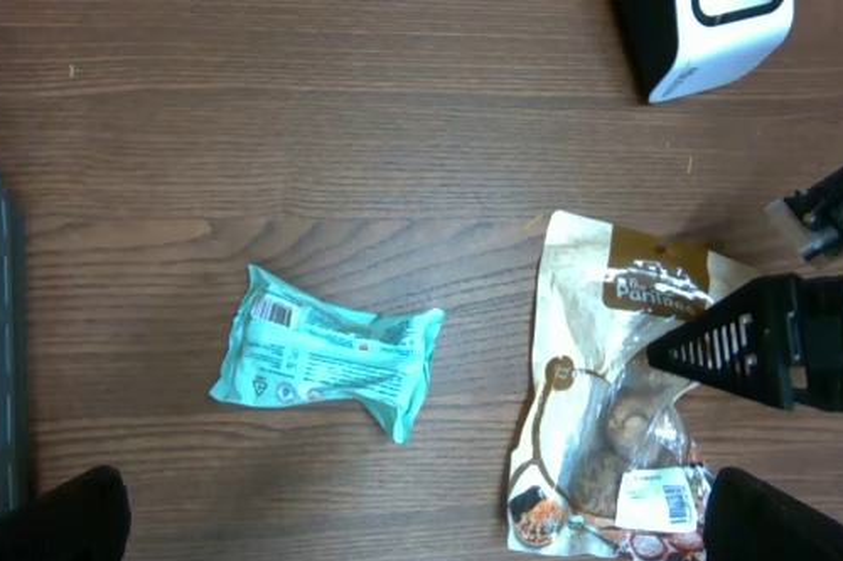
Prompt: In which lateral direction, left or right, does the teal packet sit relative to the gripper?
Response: left

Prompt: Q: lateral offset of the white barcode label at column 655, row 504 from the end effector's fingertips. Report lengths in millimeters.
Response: right 172

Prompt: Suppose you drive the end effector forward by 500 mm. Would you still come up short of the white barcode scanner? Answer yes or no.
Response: no

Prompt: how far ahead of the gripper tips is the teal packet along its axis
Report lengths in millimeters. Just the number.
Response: 205

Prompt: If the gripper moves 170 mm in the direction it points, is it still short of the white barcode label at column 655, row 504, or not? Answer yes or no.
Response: yes

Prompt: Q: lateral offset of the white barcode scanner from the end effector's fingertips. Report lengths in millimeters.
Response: right 186

